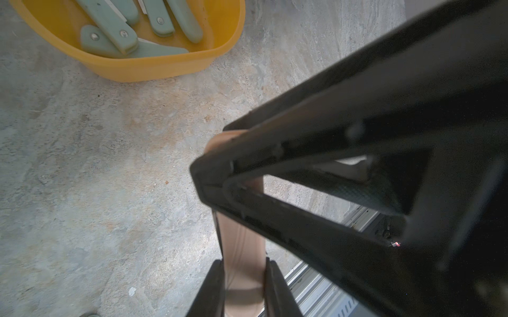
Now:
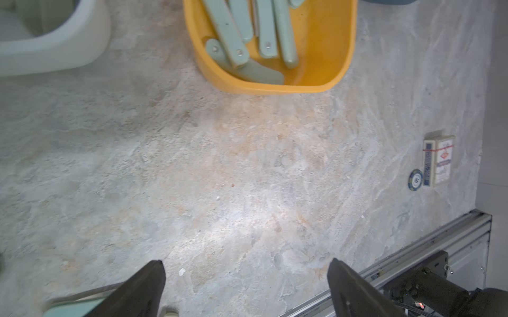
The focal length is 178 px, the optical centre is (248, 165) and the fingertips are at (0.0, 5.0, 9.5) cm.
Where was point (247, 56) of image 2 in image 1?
[134, 36]
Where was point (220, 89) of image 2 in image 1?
[119, 80]
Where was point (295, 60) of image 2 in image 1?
[198, 31]
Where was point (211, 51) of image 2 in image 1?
[90, 40]
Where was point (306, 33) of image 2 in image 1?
[204, 1]
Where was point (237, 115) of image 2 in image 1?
[150, 106]
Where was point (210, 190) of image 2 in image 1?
[140, 194]
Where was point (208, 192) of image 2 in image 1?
[139, 197]
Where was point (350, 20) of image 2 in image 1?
out of view
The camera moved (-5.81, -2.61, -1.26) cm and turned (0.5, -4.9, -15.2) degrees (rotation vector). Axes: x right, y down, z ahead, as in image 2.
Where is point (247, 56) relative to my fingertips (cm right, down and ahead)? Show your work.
In image 1: (134, 36)
Lens distortion: small
Corrected for the turn = (134, 36) rotated by (-0.5, 4.9, 15.2) degrees = (190, 21)
Parallax in x = 190 - 247 = -57 px
Pixels from centre = 190 - 248 = -58 px
Depth = (focal length × move right - pixels from centre × move ahead) / parallax = (178 × (-5.81) - (-58) × (-1.26)) / (-57) = (-1034.18 - 73.08) / (-57) = -1107.26 / (-57) = 19.4 cm
Right of the camera ≈ -0.1 cm
Down from the camera ≈ -11.2 cm
From the fingertips = (right, down, depth) - fingertips = (-0.1, -11.2, 19.4) - (0.0, 5.0, 9.5) = (-0.1, -16.2, 9.9) cm
Between the fingers? no
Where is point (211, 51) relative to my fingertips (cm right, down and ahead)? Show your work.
In image 1: (90, 40)
Lens distortion: small
Corrected for the turn = (90, 40) rotated by (-0.5, 4.9, 15.2) degrees = (151, 17)
Parallax in x = 151 - 211 = -60 px
Pixels from centre = 151 - 248 = -97 px
Depth = (focal length × move right - pixels from centre × move ahead) / parallax = (178 × (-5.81) - (-97) × (-1.26)) / (-60) = (-1034.18 - 122.22) / (-60) = -1156.4 / (-60) = 19.3 cm
Right of the camera ≈ -4.0 cm
Down from the camera ≈ -11.6 cm
From the fingertips = (right, down, depth) - fingertips = (-4.0, -11.6, 19.3) - (0.0, 5.0, 9.5) = (-4.0, -16.6, 9.8) cm
Between the fingers? no
